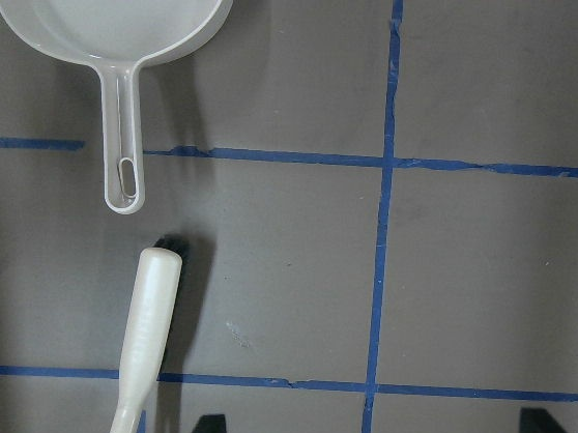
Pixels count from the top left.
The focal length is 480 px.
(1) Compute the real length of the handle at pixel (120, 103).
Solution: 12.6 cm
